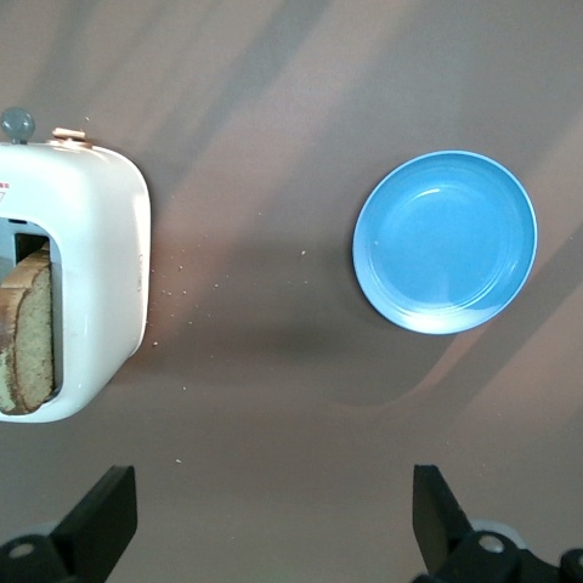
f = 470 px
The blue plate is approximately 20.1 cm in width.
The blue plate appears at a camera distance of 52.1 cm.
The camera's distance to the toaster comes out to 36.0 cm.
